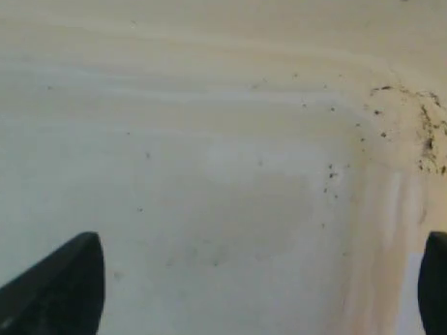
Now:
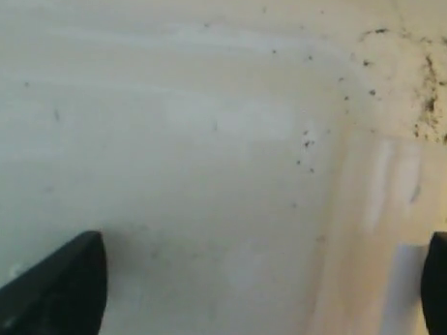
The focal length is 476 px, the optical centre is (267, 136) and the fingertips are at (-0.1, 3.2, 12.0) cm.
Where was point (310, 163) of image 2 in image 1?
[334, 191]
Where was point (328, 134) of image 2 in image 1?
[349, 167]
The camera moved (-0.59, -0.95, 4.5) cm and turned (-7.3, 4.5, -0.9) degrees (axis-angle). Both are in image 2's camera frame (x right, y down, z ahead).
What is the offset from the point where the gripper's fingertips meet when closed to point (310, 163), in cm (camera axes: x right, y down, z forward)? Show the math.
In image 1: (334, 191)
Lens distortion: small
Without the rotation = (334, 191) rotated by (7.3, -4.5, 0.9) degrees = (295, 131)
Shift in y = 131 − 163 = -32 px
Pixels from centre = 131 − 136 = -5 px
Depth = (focal length × move down − pixels from centre × move ahead) / shift = (476 × (-0.95) − (-5) × 4.5) / (-32) = (-452.2 − (-22.5)) / (-32) = -429.7 / (-32) = 13.4 cm
Right of the camera = (x − centre x) × depth / focal length = (310 − 267) × 13.4 / 476 = 1.2 cm
Down from the camera = (y − centre y) × depth / focal length = (163 − 136) × 13.4 / 476 = 0.8 cm
From the fingertips = (right, down, depth) − fingertips = (1.2, 0.8, 13.4) − (-0.1, 3.2, 12.0) = (1.3, -2.4, 1.4) cm
Would closing now pinch that exact spot? no
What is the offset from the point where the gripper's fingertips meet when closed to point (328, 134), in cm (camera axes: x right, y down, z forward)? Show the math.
In image 1: (349, 167)
Lens distortion: small
Without the rotation = (349, 167) rotated by (7.3, -4.5, 0.9) degrees = (311, 107)
Shift in y = 107 − 134 = -27 px
Pixels from centre = 107 − 136 = -29 px
Depth = (focal length × move down − pixels from centre × move ahead) / shift = (476 × (-0.95) − (-29) × 4.5) / (-27) = (-452.2 − (-130.5)) / (-27) = -321.7 / (-27) = 11.9 cm
Right of the camera = (x − centre x) × depth / focal length = (328 − 267) × 11.9 / 476 = 1.5 cm
Down from the camera = (y − centre y) × depth / focal length = (134 − 136) × 11.9 / 476 = -0.1 cm
From the fingertips = (right, down, depth) − fingertips = (1.5, -0.1, 11.9) − (-0.1, 3.2, 12.0) = (1.6, -3.3, -0.1) cm
Would closing now pinch that exact spot? no
